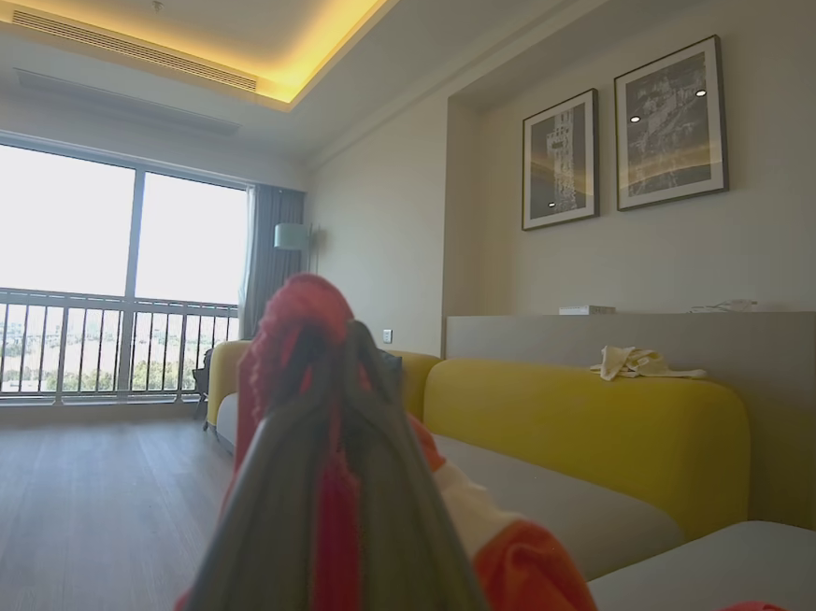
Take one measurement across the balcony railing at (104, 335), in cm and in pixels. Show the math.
Real span ~ 69.7 cm
Opposite edges: (101, 397), (106, 295)
Apparent span = sqrt((106 - 101)**2 + (397 - 295)**2) = 102 px
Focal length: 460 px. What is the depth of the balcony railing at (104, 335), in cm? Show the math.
Distance from the camera = focal length * real span / apparent span = 460 * 69.7 / 102 = 314.3 cm
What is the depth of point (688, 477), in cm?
107.1
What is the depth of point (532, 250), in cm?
218.7
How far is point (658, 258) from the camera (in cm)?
169.4
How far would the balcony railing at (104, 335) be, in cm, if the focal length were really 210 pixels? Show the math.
Distance from the camera = focal length * real span / apparent span = 210 * 69.7 / 102 = 143.5 cm
